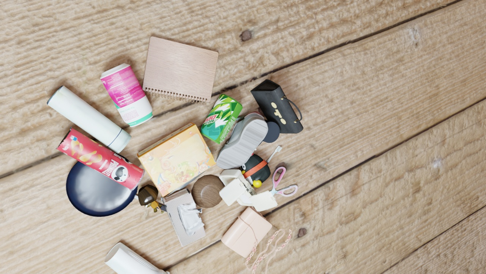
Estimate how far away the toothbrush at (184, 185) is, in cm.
112.8
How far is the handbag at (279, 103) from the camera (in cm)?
111.7
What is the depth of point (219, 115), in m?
1.062
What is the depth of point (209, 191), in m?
1.148
